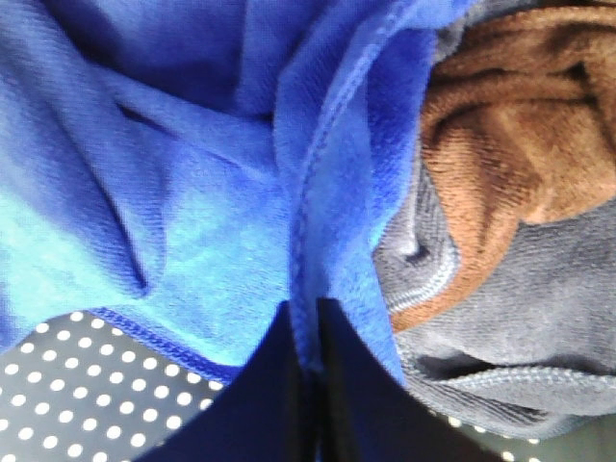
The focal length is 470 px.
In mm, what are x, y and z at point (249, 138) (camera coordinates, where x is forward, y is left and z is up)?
(135, 16, 20)

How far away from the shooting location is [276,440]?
0.207 feet

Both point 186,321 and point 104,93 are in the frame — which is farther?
point 186,321

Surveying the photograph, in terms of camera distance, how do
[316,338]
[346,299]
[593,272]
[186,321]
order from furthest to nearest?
[186,321] > [593,272] > [346,299] > [316,338]

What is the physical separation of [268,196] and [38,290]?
76mm

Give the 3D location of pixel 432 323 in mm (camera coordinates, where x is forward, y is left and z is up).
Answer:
(170, -45, -40)

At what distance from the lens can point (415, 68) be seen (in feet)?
0.413

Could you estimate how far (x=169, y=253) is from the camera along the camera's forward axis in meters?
0.157

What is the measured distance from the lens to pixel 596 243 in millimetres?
141

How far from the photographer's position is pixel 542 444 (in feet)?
0.620

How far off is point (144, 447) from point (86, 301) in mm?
72

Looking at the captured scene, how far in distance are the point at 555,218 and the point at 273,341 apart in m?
0.092

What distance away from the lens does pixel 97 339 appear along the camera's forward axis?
206mm

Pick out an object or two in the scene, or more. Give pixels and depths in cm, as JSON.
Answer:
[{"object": "brown cloth", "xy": [510, 125], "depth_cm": 13.4}, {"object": "blue towel", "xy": [184, 192], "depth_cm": 14.2}, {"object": "grey cloth", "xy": [519, 327], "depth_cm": 15.6}]

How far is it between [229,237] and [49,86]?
0.067 meters

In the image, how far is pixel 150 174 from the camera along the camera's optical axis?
133 mm

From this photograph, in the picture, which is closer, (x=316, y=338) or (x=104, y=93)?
(x=316, y=338)

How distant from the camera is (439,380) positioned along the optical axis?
18.2cm
